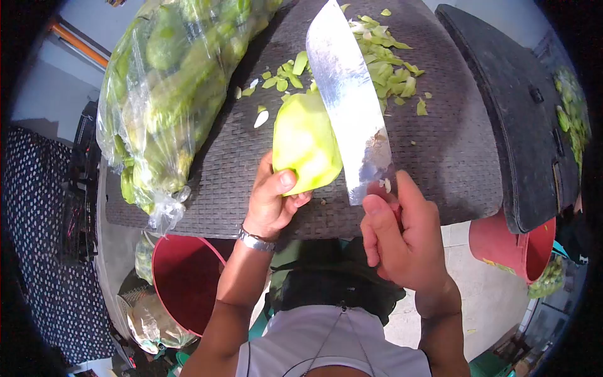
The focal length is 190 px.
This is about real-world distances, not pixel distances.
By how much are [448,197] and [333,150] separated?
0.274 metres

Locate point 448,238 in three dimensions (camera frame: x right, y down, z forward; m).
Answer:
(0.860, 0.296, 0.859)

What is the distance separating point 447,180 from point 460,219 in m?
0.083

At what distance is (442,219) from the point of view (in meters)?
0.285

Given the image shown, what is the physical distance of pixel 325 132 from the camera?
163 mm

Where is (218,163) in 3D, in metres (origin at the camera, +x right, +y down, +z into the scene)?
(-0.166, -0.048, 0.369)

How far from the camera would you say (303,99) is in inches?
6.30

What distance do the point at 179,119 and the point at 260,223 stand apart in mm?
199

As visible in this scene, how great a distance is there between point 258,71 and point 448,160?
1.439 feet

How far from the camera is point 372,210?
0.160 m

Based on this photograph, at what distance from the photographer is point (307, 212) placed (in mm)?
328

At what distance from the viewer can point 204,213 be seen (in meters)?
0.359

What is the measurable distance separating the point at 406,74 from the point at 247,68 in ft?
1.157

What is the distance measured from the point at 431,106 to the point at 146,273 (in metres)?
1.571

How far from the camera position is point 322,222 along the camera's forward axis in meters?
0.321

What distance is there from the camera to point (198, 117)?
29.0 cm

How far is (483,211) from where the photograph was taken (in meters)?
0.261

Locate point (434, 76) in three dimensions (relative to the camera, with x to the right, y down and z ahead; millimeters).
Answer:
(297, -245, 301)
